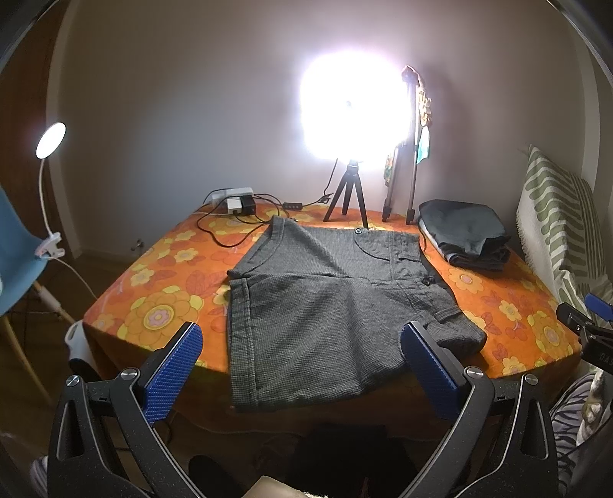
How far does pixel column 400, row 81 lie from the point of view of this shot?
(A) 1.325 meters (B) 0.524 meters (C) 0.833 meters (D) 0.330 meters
B
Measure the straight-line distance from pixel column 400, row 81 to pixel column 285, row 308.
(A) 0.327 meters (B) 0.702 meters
B
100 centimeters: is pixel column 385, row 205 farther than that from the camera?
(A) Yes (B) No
B
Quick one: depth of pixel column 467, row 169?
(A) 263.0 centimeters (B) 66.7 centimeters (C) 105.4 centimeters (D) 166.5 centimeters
B
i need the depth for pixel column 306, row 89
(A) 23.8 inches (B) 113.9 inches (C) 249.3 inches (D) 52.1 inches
A
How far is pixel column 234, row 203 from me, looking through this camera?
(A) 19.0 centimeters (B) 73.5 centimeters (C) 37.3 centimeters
B
